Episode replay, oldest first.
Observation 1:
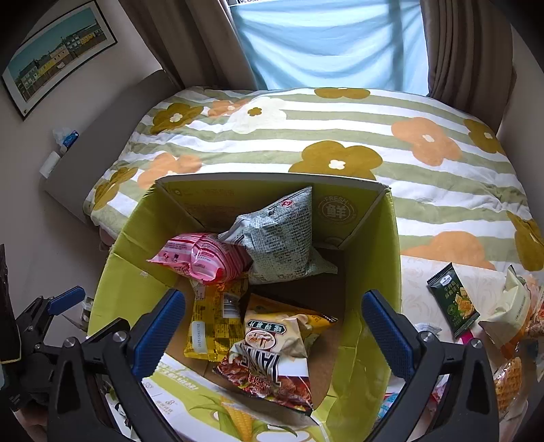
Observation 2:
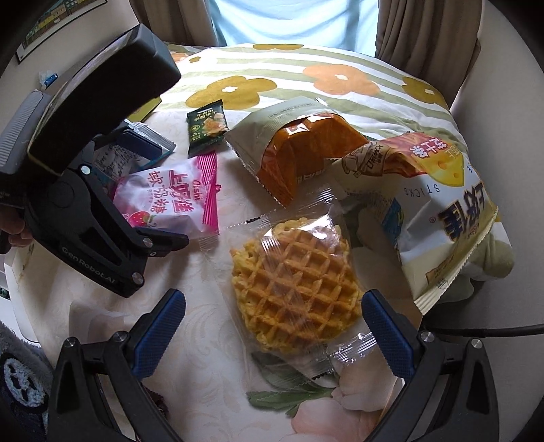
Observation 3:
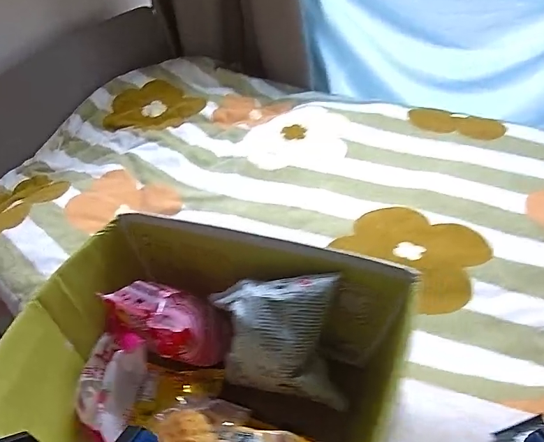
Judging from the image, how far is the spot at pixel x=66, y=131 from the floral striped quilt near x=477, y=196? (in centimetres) About 115 cm
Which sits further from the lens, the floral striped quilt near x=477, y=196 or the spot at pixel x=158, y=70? The spot at pixel x=158, y=70
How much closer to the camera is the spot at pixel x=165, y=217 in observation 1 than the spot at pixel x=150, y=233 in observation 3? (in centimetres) 13 cm
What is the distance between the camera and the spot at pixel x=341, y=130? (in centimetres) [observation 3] About 110 cm
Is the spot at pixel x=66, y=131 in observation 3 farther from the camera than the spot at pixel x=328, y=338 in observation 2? Yes
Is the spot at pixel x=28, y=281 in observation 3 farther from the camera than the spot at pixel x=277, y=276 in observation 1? Yes
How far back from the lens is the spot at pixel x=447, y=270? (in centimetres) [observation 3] About 69 cm
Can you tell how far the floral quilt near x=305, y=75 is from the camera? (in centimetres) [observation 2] About 60 cm
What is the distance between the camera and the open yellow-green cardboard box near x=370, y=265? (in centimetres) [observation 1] About 19 cm
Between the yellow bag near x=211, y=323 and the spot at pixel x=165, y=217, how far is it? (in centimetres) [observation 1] About 17 cm
